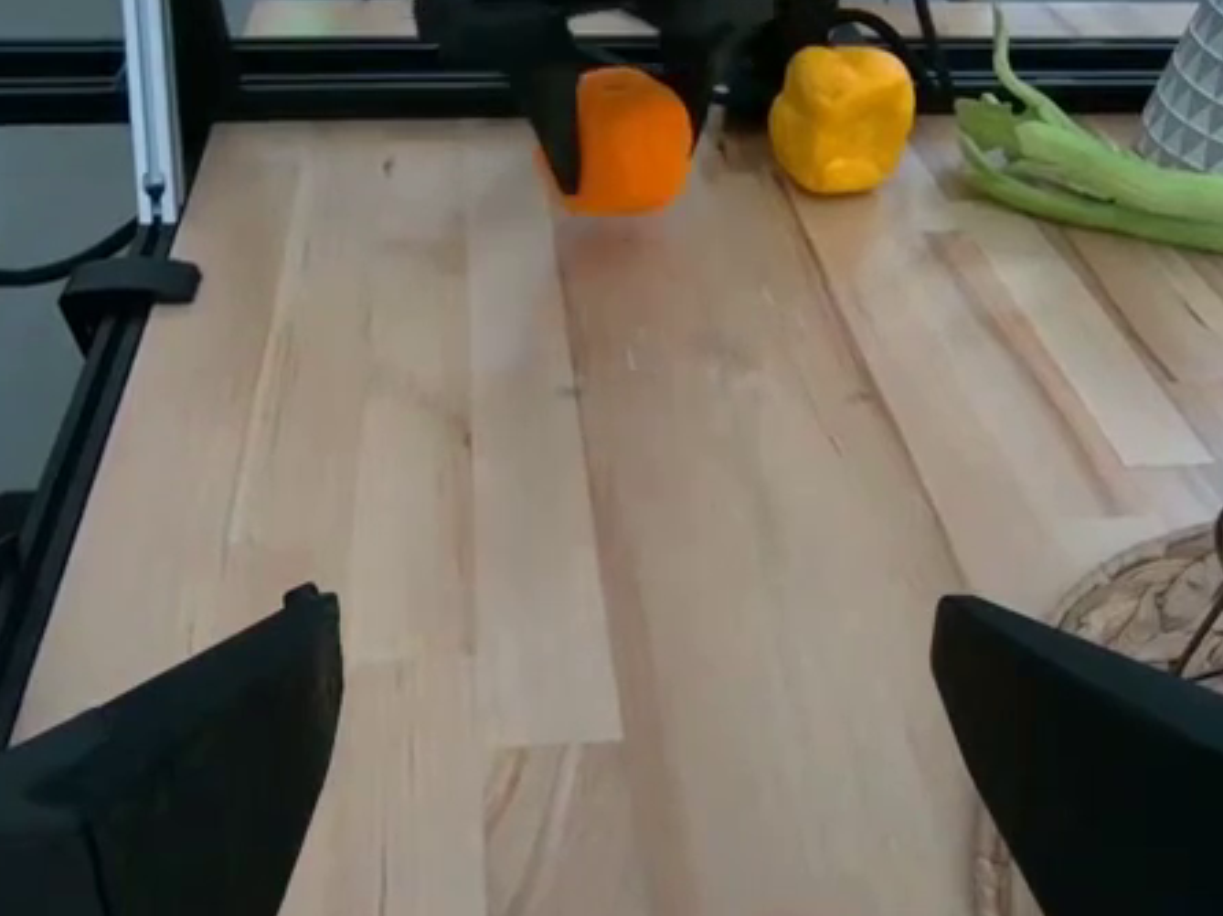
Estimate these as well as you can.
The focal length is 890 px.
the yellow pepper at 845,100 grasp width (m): 0.08
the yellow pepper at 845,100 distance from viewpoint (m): 0.47
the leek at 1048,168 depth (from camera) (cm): 48
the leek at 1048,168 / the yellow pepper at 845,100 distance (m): 0.12
